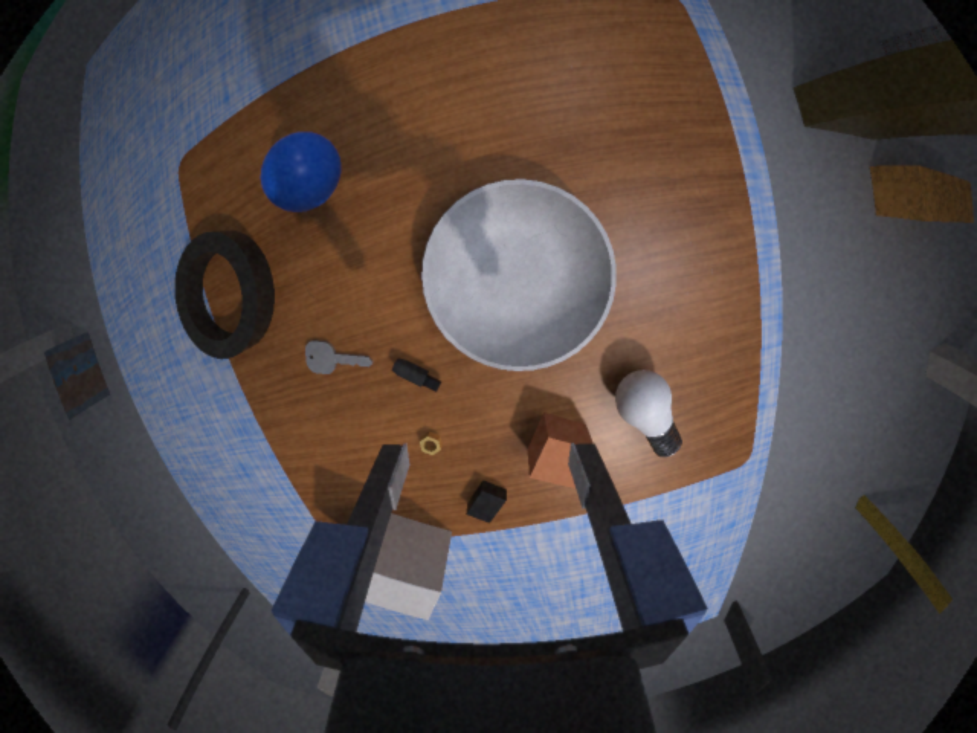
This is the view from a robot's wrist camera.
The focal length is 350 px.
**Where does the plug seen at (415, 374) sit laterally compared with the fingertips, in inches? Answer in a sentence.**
Measured left/right from the fingertips, the plug seen at (415, 374) sits 2.1 in left.

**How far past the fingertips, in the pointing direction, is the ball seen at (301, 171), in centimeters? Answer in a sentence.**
The fingertips would come level with the ball seen at (301, 171) after a forward move of 6.6 cm.

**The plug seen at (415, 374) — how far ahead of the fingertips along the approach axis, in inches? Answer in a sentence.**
Counting only the direction the gripper points, the plug seen at (415, 374) is ahead of the jaw tips by 4.0 in.

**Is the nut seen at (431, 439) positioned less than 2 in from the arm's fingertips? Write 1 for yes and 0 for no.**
0

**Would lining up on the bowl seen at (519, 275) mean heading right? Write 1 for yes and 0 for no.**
1

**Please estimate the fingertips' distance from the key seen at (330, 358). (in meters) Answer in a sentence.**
Measured at the fingertips, my distance to the key seen at (330, 358) is 0.171 m.

